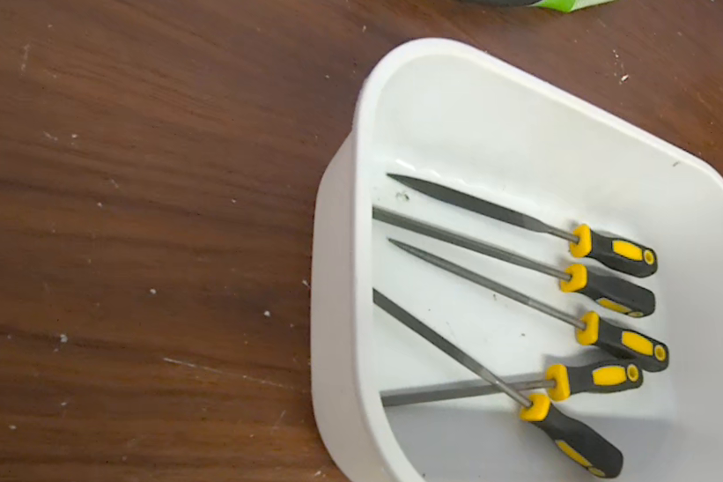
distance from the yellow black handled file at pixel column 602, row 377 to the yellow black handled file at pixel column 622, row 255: 7.3 centimetres.
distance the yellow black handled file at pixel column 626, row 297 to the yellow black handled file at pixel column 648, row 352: 3.1 centimetres.
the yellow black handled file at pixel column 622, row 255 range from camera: 33.3 centimetres.
